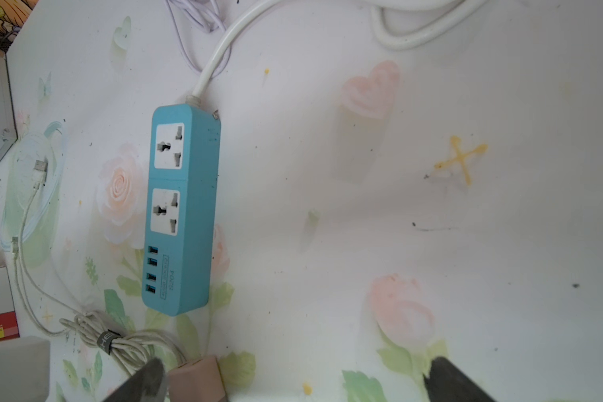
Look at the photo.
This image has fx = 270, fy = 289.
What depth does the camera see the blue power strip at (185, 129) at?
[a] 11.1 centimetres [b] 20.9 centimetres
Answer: b
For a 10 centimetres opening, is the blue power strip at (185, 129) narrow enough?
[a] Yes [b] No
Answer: a
